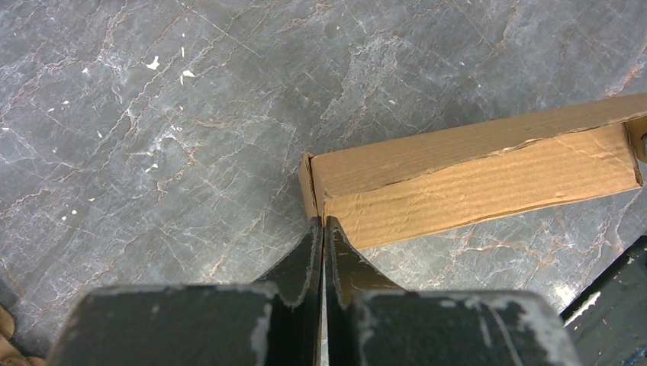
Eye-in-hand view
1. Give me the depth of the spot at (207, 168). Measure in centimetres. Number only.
24.0
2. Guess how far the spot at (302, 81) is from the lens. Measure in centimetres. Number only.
25.7
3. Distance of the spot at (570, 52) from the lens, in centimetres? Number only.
29.7
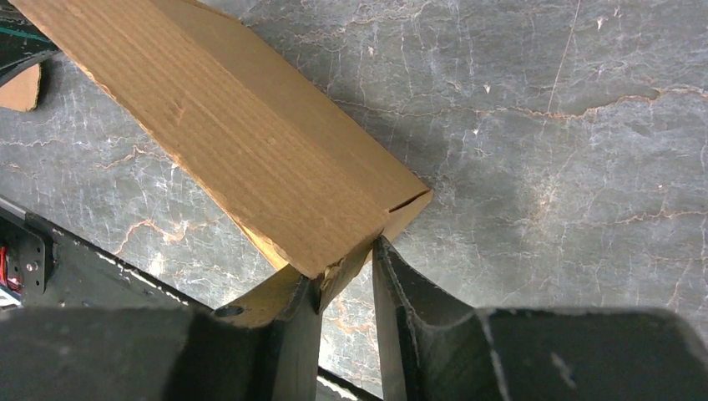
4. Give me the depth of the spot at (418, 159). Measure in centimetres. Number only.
21.9
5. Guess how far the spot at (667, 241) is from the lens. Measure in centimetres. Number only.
17.7
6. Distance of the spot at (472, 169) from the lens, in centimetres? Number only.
20.8
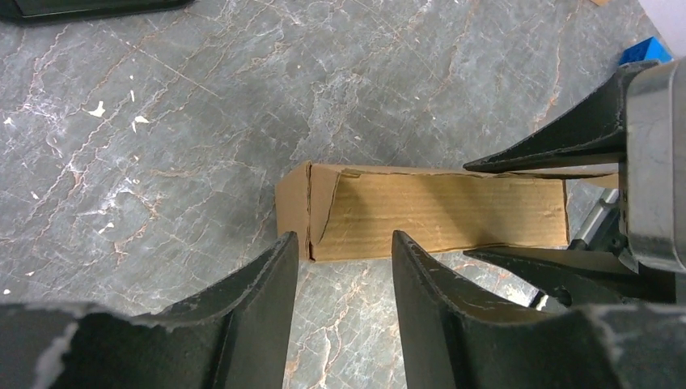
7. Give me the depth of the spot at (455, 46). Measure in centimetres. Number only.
34.3
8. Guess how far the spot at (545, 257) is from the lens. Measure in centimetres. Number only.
16.6
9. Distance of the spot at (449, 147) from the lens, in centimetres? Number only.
32.2
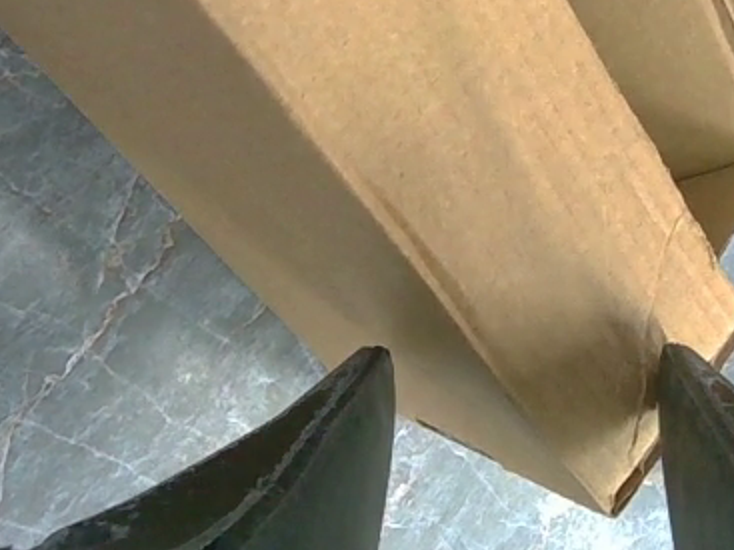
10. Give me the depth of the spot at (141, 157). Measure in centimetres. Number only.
17.2
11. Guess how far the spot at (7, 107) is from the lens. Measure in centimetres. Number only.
17.4
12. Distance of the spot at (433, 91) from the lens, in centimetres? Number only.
11.4
